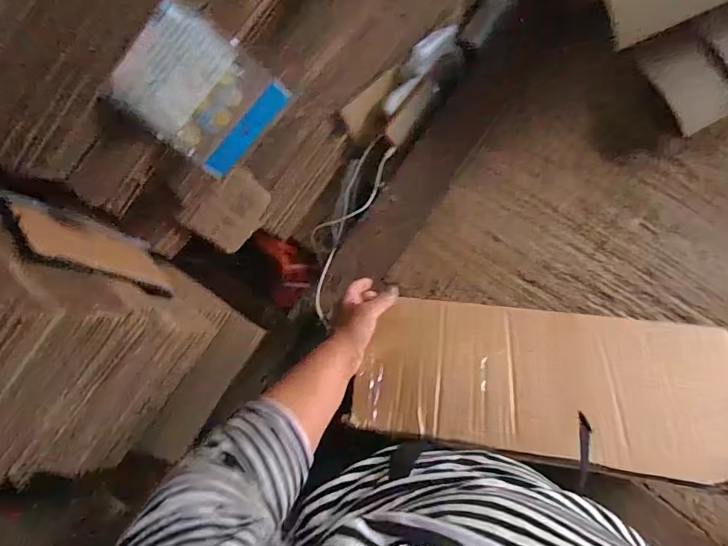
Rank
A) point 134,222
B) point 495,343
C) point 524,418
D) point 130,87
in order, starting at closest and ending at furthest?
point 130,87, point 524,418, point 495,343, point 134,222

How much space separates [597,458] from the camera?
1.479 ft

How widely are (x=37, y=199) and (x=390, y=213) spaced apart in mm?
470

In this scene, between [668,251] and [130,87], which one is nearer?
[130,87]

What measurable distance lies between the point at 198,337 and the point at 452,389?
1.206ft

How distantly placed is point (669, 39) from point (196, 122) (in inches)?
27.77

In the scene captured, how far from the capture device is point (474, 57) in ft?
2.087

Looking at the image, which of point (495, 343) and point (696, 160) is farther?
point (696, 160)

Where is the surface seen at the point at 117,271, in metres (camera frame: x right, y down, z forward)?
(-0.323, -0.002, 0.545)

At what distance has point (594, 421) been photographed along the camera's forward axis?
48.0 cm

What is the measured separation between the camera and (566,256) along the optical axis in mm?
647

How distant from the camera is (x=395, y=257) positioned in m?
0.665

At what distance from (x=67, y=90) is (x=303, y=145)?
324 millimetres

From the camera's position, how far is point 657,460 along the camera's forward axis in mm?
450

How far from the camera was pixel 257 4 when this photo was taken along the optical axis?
462mm

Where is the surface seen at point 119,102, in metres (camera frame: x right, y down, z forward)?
(-0.260, -0.181, 0.433)

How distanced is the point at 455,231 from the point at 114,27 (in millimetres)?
498

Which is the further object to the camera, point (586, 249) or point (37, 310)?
point (586, 249)

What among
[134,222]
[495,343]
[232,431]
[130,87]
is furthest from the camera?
[134,222]

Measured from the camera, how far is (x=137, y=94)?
1.423 ft

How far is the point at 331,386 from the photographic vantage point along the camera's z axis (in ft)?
1.588

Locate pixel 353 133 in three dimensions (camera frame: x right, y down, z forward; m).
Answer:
(-0.018, -0.222, 0.669)

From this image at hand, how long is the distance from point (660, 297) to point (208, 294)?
68.3 centimetres
